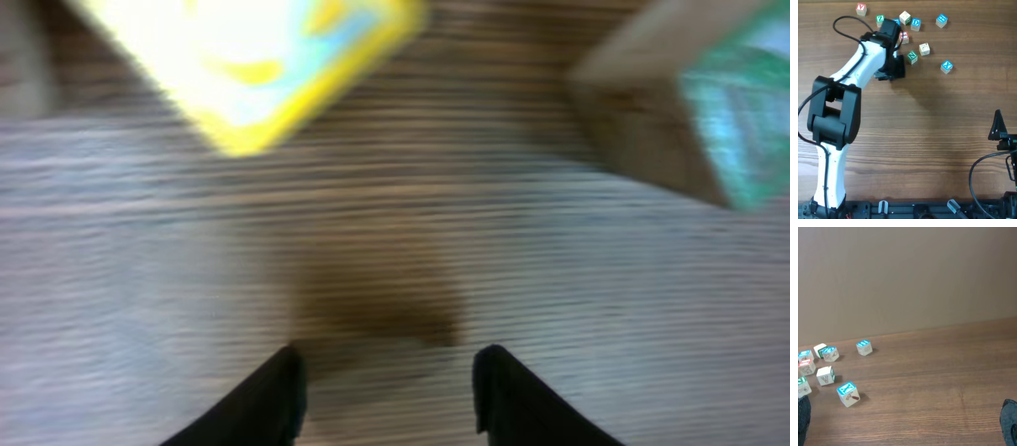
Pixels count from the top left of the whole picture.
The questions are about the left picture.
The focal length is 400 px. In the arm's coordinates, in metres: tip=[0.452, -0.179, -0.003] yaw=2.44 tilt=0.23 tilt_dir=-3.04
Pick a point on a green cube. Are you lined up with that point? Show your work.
Green cube: at (728, 111)
Going straight down, the gripper lands at: (388, 351)
Gap right in the image ≈ 0.050 m
Gap up in the image ≈ 0.059 m
Image right, in the arm's axes = (cos(yaw), sin(yaw)) = (cos(2.44), sin(2.44)) = (-0.764, 0.645)
Image up, in the arm's axes = (-sin(yaw), cos(yaw)) = (-0.645, -0.764)
Move = gap right * image right + gap up * image up = 0.050 * (-0.764, 0.645) + 0.059 * (-0.645, -0.764) = (-0.076, -0.013) m
New position = tip + move = (0.452, -0.179) + (-0.076, -0.013) = (0.376, -0.192) m
Distance to move = sqrt((-0.076)^2 + (-0.013)^2) = 0.077 m
Lined up (within 0.02 m)? 0.077 >= 0.02, so no
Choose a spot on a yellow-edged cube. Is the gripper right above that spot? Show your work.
Yellow-edged cube: at (247, 63)
Going straight down, the gripper lands at: (388, 351)
Gap right in the image ≈ -0.022 m
Gap up in the image ≈ 0.064 m
Image right, in the arm's axes = (cos(yaw), sin(yaw)) = (cos(2.44), sin(2.44)) = (-0.764, 0.645)
Image up, in the arm's axes = (-sin(yaw), cos(yaw)) = (-0.645, -0.764)
Move = gap right * image right + gap up * image up = -0.022 * (-0.764, 0.645) + 0.064 * (-0.645, -0.764) = (-0.024, -0.063) m
New position = tip + move = (0.452, -0.179) + (-0.024, -0.063) = (0.428, -0.242) m
Distance to move = sqrt((-0.024)^2 + (-0.063)^2) = 0.067 m
Lined up (within 0.02 m)? 0.067 >= 0.02, so no
